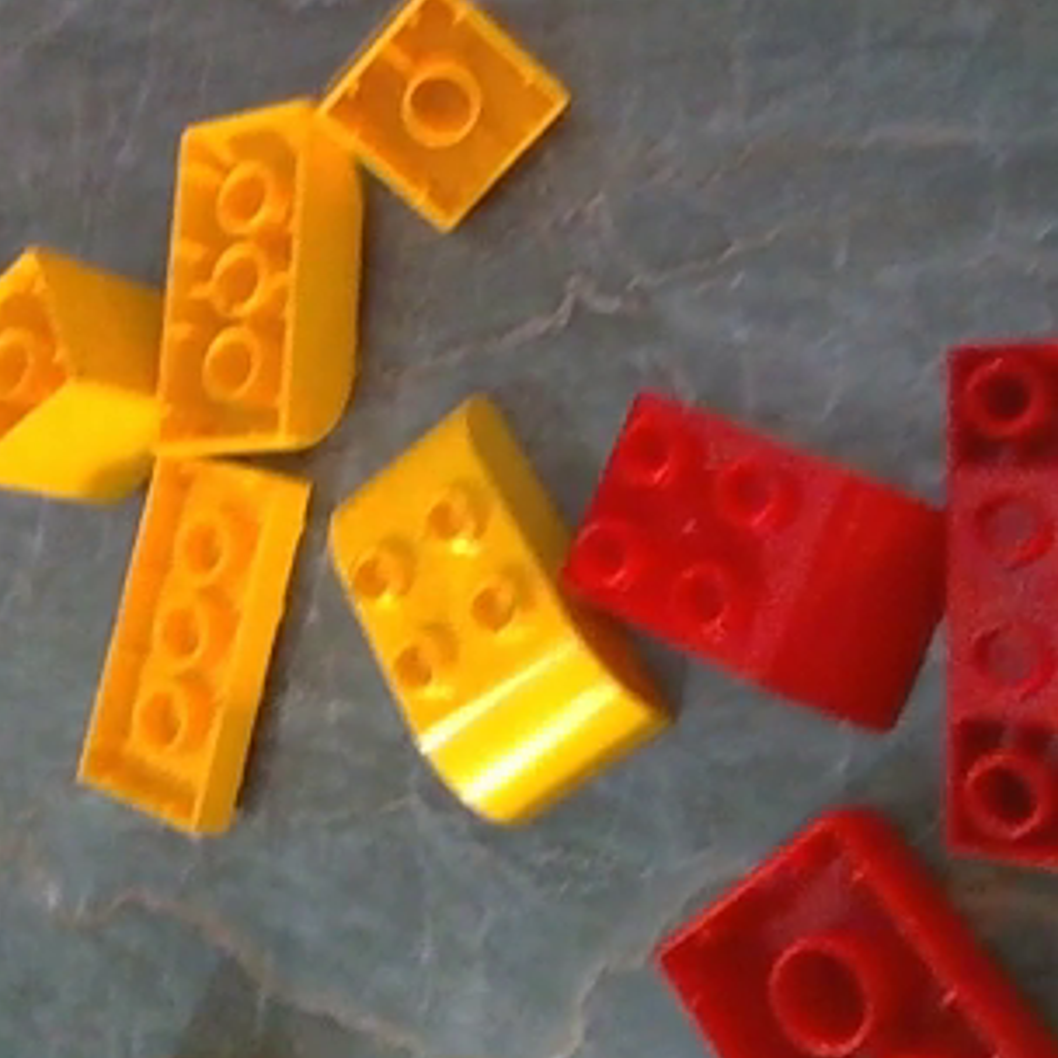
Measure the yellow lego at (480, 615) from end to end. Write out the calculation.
True size ≈ 5.8 cm
Opposite edges: (397, 465), (575, 784)
Apparent size = sqrt((575 - 397)^2 + (784 - 465)^2) = 365 px
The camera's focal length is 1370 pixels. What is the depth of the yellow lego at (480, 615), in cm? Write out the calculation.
Distance = focal length * true size / apparent size = 1370 * 5.8 / 365 = 21.8 cm
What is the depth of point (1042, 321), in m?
0.191
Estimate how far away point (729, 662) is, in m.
0.186
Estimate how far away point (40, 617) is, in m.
0.290
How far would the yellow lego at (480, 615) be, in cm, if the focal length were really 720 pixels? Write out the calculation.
Distance = focal length * true size / apparent size = 720 * 5.8 / 365 = 11.4 cm
